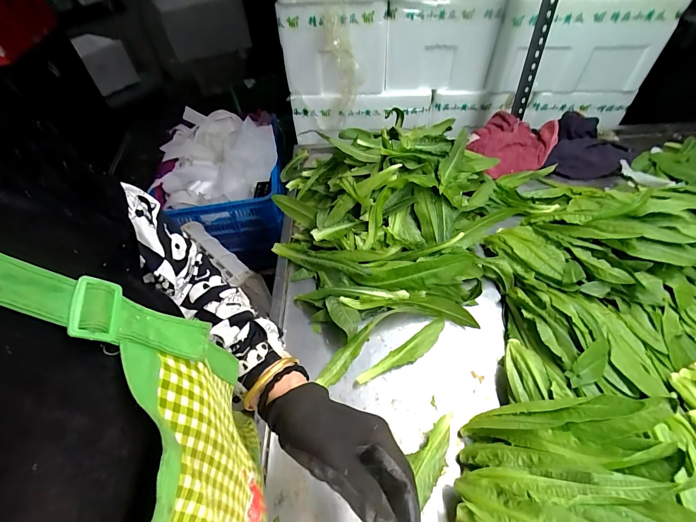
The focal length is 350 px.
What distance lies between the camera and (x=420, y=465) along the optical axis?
1.398 ft

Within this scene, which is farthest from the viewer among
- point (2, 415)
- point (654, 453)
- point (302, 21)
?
point (302, 21)

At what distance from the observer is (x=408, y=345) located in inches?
20.74

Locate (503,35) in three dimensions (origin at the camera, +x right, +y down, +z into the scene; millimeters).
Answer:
(384, -559, 859)

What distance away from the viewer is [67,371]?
0.156 meters

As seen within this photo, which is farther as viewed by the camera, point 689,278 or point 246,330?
point 689,278

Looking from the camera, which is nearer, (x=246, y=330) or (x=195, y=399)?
(x=195, y=399)

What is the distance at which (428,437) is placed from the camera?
1.453 feet

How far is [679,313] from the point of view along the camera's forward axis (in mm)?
475

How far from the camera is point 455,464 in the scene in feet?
1.432

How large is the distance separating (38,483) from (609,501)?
0.421 meters

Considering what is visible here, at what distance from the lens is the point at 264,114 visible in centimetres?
148.7

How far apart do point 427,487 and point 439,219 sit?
397mm

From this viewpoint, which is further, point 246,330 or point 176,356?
point 246,330

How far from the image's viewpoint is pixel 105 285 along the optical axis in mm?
178

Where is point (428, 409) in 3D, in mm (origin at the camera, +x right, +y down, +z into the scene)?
(109, 202, 471)

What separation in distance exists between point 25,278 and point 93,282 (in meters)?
0.026

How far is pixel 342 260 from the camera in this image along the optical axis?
23.06 inches

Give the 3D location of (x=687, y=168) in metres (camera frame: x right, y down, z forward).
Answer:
(0.686, -0.187, 0.700)

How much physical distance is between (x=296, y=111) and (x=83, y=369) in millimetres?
1060

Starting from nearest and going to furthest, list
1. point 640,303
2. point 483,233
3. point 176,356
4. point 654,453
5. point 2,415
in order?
point 2,415
point 176,356
point 654,453
point 640,303
point 483,233

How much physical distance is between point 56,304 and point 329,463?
7.91 inches

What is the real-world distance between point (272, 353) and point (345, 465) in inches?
4.63
